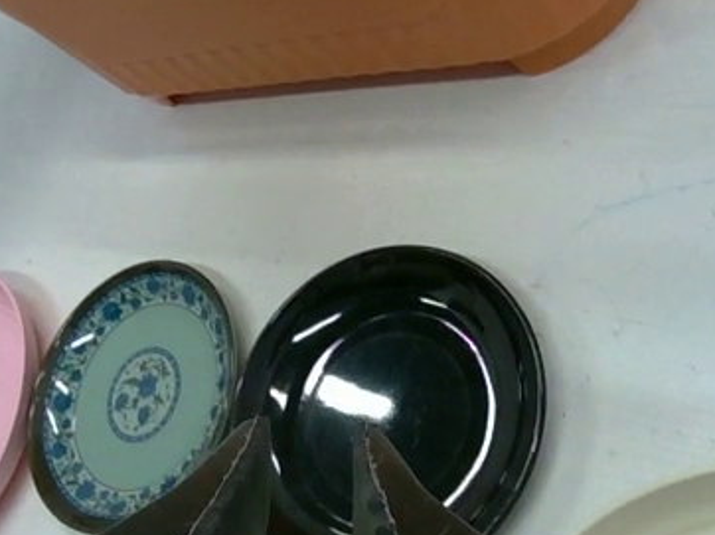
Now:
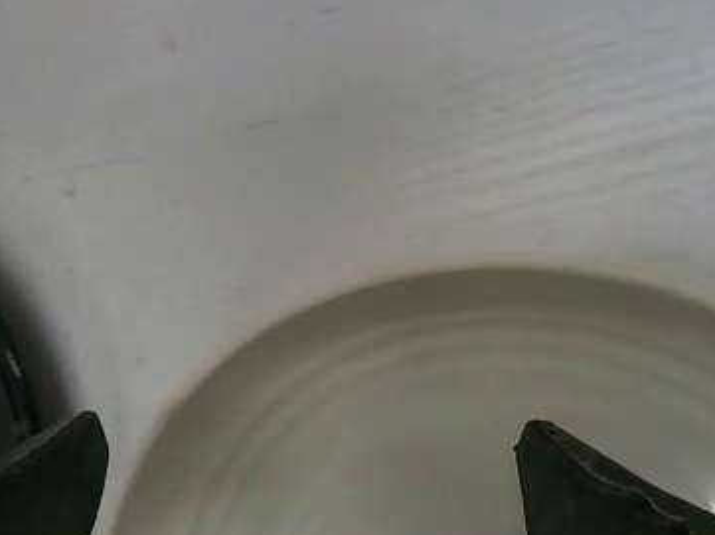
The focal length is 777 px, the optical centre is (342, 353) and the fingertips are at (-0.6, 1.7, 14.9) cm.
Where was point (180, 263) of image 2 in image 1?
[677, 406]
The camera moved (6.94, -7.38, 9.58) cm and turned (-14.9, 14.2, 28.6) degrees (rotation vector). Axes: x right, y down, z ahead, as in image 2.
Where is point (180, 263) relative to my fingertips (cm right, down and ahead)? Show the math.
In image 1: (677, 406)
Lens distortion: small
With the camera's turn undone = (677, 406) rotated by (14.9, -14.2, -28.6) degrees = (418, 96)
Disparity in x = 418 - 180 = 238 px
Pixels from centre = 418 - 342 = 76 px
Depth = (focal length · move right - pixels from centre · move ahead) / disparity = (777 · 6.94 - 76 · 9.58) / 238 = (5392.38 - 728.08) / 238 = 4664.3 / 238 = 19.6 cm
Right of the camera = (x - centre x) · depth / focal length = (180 - 342) · 19.6 / 777 = -4.1 cm
Down from the camera = (y - centre y) · depth / focal length = (263 - 353) · 19.6 / 777 = -2.3 cm
From the fingertips = (right, down, depth) - fingertips = (-4.1, -2.3, 19.6) - (-0.6, 1.7, 14.9) = (-3.5, -4.0, 4.7) cm
Would the fingertips close on that exact spot? no
